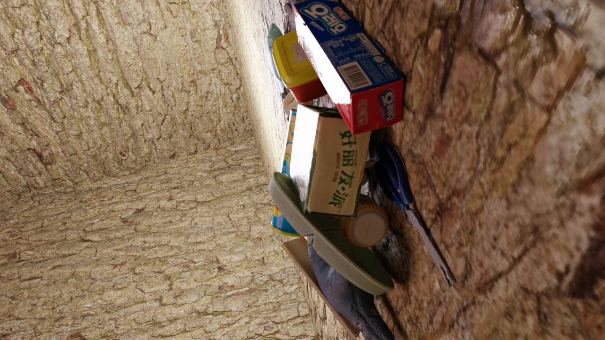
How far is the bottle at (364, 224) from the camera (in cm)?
59.8
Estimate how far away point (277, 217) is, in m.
0.710
